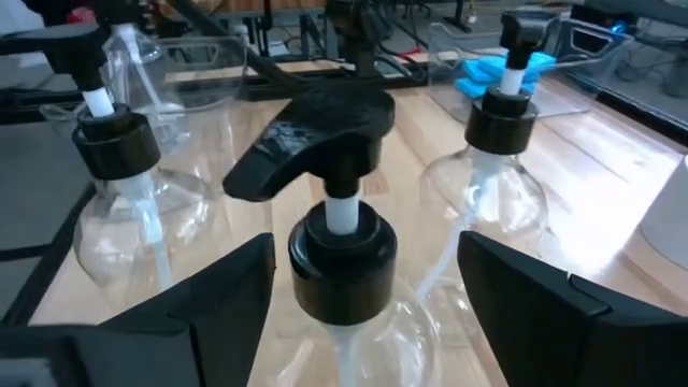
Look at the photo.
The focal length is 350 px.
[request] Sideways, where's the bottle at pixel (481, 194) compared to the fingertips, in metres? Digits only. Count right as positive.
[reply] +0.061
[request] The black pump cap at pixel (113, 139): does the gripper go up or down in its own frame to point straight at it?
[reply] up
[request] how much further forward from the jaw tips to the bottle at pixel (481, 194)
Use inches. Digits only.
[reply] 2.9
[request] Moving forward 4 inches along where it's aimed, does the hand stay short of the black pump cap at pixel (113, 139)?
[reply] No
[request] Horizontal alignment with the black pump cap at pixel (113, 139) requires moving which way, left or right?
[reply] left
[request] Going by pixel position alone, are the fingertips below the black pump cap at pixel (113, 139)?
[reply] Yes
